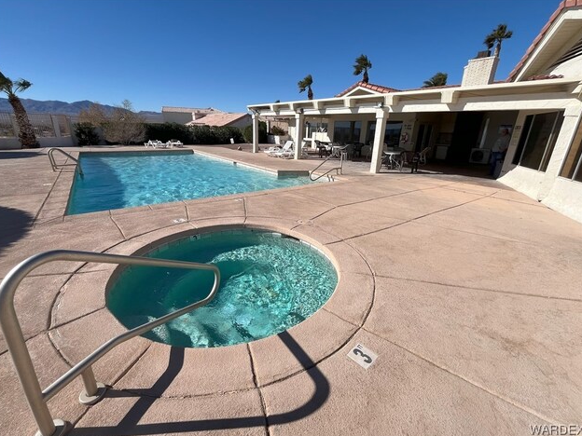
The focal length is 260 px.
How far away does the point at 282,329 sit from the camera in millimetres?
3303

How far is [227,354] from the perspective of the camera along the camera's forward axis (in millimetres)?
2226

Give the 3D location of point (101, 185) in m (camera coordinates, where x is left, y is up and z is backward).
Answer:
(7.87, 1.34, -10.49)

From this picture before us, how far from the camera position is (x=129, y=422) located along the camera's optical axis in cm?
166

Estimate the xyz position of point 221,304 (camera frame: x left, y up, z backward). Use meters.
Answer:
(1.01, -1.25, -3.68)

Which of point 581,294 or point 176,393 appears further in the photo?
point 581,294

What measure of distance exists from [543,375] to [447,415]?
42.3 inches

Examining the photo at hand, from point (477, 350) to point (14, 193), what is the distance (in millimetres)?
10255

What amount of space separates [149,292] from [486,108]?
1098 cm

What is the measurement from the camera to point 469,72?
12181 mm

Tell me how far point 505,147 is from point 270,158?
1274 centimetres

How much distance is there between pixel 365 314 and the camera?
108 inches

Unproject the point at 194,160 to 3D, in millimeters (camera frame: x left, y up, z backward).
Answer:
(6445, 3833, -16973)

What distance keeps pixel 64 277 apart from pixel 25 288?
0.35m

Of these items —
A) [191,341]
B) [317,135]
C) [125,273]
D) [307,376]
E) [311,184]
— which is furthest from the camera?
[317,135]

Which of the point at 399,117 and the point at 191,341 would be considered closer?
the point at 191,341

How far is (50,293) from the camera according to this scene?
289 centimetres

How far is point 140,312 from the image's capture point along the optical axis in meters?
3.40

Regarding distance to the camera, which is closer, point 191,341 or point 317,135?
point 191,341

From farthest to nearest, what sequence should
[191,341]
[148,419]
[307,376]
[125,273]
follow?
[125,273], [191,341], [307,376], [148,419]

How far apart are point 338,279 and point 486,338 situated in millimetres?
1682

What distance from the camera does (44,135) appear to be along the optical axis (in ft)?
63.5

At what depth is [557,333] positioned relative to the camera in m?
2.64
